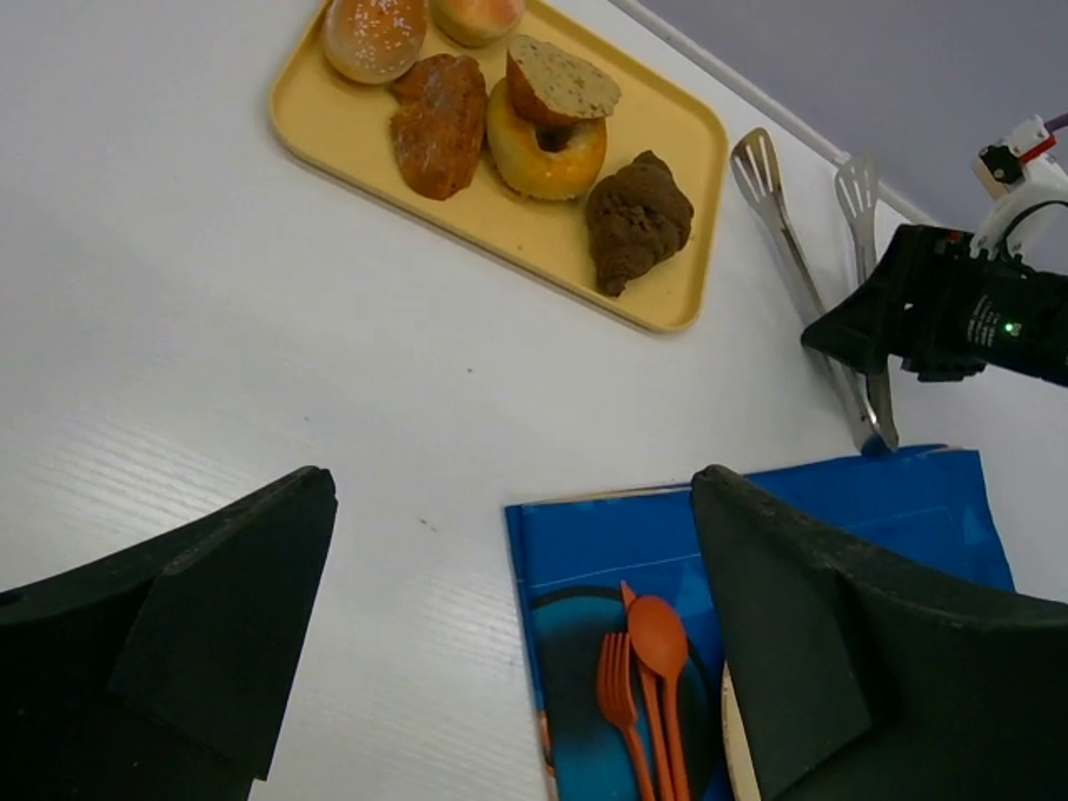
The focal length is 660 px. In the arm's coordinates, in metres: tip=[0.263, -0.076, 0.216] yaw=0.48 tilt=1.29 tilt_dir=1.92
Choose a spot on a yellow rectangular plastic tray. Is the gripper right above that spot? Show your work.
Yellow rectangular plastic tray: at (331, 120)
Spot straight below the gripper: (353, 580)
Error right in the image ≈ -0.043 m
Error up in the image ≈ 0.266 m
Image right, in the arm's axes = (cos(yaw), sin(yaw)) = (cos(0.48), sin(0.48)) = (0.887, 0.462)
Image up, in the arm's axes = (-sin(yaw), cos(yaw)) = (-0.462, 0.887)
Move = error right × image right + error up × image up = -0.043 × (0.887, 0.462) + 0.266 × (-0.462, 0.887) = (-0.161, 0.216) m
New position = tip + move = (0.263, -0.076) + (-0.161, 0.216) = (0.102, 0.140) m
Distance to move = √((-0.161)² + 0.216²) = 0.269 m
Lined up (within 0.02 m)? 0.269 ≥ 0.02, so no
